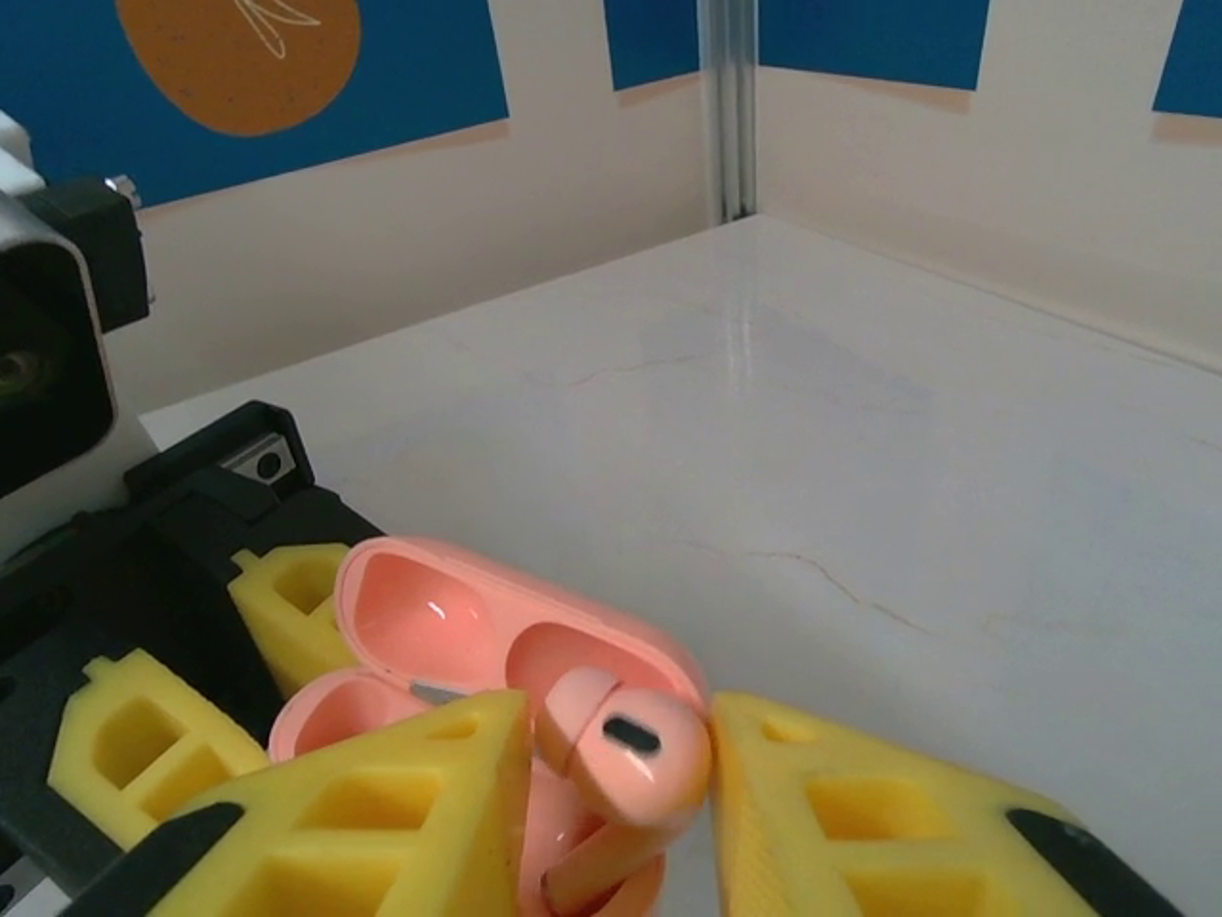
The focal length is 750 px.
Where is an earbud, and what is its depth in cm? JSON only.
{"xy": [634, 746], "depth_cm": 8.0}
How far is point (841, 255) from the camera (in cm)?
64.8
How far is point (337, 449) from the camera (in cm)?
48.8
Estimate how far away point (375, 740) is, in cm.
7.6
